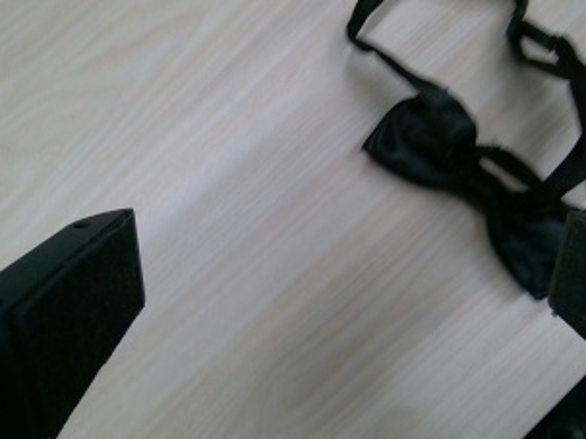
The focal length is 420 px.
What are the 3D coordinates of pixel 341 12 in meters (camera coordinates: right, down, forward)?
(0.024, -0.101, 0.204)

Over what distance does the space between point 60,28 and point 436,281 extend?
22.5cm

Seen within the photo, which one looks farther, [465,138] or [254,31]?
[254,31]

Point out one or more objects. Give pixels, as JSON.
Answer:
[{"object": "bow tie", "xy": [463, 167]}]

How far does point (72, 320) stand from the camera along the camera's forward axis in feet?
0.237

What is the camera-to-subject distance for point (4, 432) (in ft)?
0.210

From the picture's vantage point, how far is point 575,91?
15.5cm

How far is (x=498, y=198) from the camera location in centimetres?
16.3

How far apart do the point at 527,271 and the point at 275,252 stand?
103 mm

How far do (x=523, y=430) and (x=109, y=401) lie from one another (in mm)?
171

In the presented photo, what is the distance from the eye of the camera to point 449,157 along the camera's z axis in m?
0.165

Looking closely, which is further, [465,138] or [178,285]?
[178,285]

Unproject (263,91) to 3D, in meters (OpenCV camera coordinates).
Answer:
(-0.013, -0.061, 0.201)

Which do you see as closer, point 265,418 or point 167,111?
point 265,418

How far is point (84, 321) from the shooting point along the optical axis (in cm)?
7.5

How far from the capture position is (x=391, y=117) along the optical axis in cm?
17.8

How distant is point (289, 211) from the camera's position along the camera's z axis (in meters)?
0.188

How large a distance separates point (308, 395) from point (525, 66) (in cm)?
17.5
